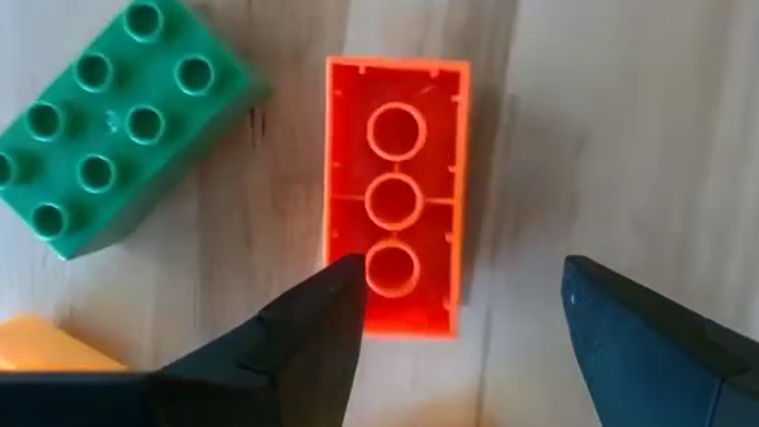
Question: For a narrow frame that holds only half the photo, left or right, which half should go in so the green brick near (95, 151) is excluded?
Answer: right

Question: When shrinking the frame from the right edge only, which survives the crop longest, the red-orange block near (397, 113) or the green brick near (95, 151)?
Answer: the green brick

